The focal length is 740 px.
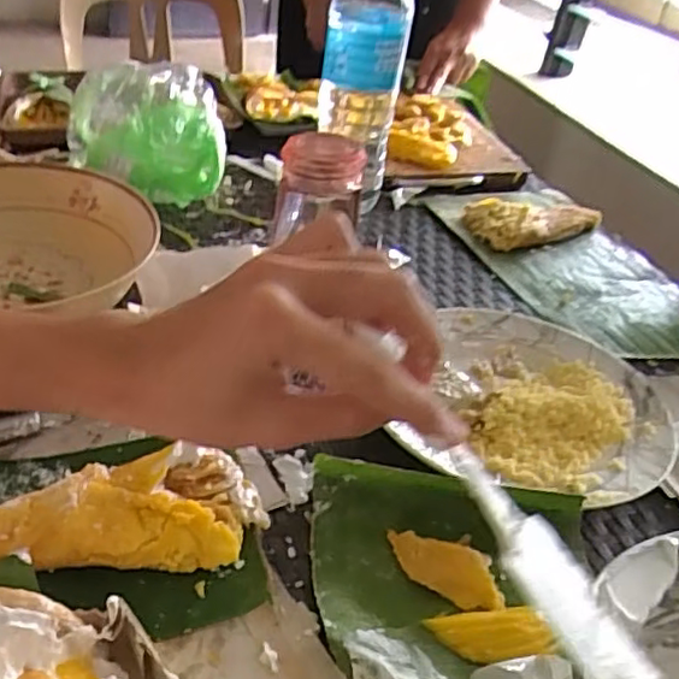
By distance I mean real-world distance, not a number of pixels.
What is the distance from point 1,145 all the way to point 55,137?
0.219 ft

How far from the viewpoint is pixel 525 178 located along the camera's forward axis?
956 mm

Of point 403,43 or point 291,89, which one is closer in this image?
point 403,43

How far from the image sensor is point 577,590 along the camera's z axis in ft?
1.059

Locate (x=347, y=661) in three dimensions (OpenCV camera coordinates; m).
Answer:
(0.004, 0.171, 0.385)

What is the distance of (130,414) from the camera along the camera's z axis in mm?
308

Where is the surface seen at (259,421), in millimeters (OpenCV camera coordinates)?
(-34, 35, 307)

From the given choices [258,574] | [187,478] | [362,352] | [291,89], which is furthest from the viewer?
[291,89]

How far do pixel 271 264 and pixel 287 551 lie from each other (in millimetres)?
222

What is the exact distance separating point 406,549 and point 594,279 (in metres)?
0.435

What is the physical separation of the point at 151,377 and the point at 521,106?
148.9 centimetres

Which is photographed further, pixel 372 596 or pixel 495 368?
pixel 495 368

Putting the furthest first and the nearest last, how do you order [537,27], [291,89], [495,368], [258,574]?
[537,27] → [291,89] → [495,368] → [258,574]

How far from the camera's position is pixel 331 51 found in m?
0.754

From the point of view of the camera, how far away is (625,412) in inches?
22.94

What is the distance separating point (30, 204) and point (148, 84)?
0.166 metres

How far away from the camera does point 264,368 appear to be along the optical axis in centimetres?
29.0

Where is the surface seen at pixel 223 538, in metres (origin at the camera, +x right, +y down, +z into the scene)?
(-0.068, 0.118, 0.426)

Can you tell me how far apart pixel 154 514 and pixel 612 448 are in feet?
1.075

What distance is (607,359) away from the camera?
0.649 meters

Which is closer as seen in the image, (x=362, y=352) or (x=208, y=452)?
(x=362, y=352)

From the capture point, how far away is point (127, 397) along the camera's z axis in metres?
0.303

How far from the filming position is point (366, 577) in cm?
44.1
